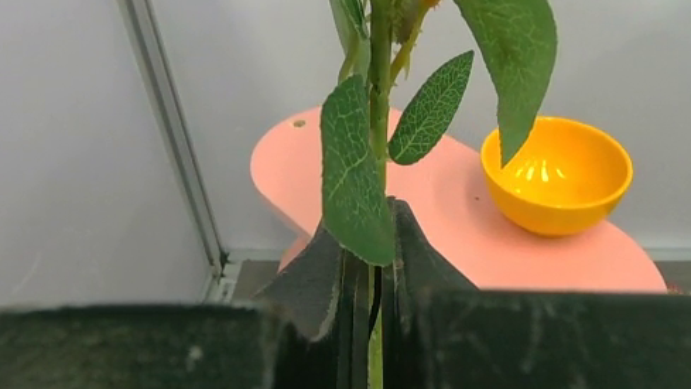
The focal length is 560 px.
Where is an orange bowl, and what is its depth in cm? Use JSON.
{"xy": [568, 177], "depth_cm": 45.3}
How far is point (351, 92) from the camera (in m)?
0.099
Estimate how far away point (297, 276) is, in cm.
8.9
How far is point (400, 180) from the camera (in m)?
0.491
